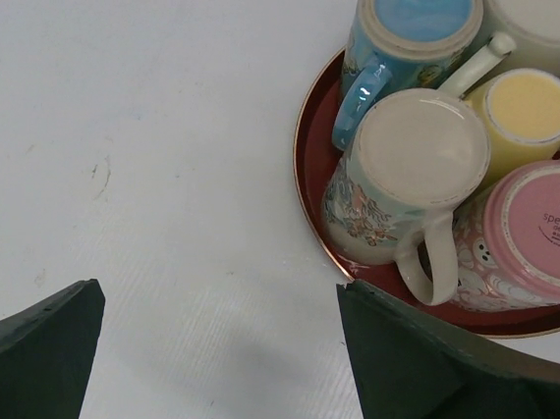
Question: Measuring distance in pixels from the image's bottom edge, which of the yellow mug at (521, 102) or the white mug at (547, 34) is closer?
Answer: the yellow mug

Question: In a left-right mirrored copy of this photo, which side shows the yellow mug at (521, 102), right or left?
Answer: left

